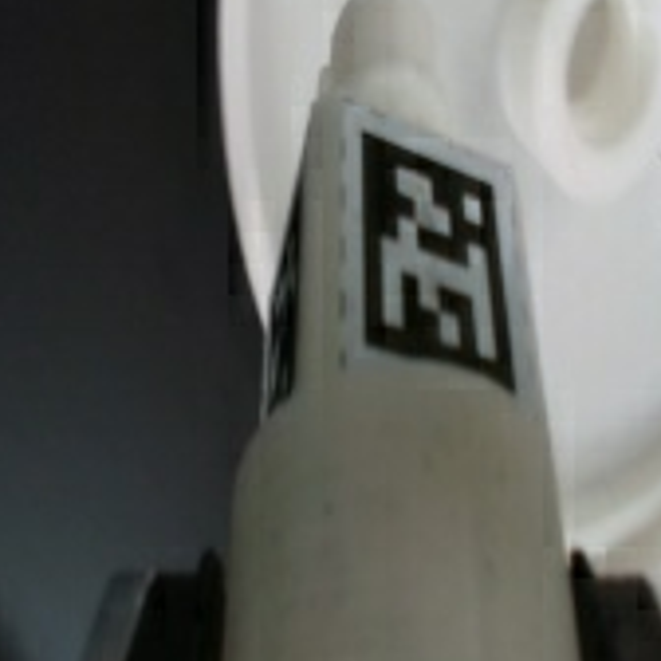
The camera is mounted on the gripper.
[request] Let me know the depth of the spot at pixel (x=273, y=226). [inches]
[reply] It's 7 in away.
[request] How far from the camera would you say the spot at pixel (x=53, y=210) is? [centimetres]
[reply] The camera is 19 cm from the spot at pixel (x=53, y=210).
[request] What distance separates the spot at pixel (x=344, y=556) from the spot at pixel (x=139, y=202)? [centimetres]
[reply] They're about 14 cm apart.
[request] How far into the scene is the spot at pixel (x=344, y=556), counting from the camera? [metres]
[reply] Somewhere near 0.07 m.
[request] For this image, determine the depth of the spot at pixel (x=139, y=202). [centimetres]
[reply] The camera is 19 cm from the spot at pixel (x=139, y=202).
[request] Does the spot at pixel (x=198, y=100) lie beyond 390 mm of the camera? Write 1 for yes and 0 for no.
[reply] 0
